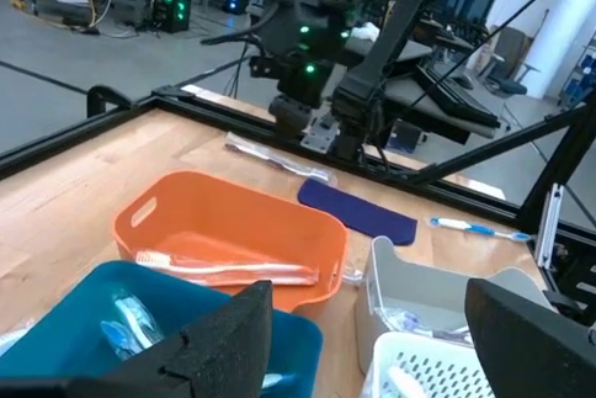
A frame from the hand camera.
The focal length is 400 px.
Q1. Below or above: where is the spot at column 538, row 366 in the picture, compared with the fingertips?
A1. below

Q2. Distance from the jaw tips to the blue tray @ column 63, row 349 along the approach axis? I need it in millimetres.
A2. approx. 136 millimetres

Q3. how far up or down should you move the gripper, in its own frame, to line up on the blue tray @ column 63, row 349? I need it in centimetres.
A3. down by 12.4 centimetres

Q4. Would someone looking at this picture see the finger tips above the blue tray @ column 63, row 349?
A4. yes

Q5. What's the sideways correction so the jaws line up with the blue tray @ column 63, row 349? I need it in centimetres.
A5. left by 20.0 centimetres

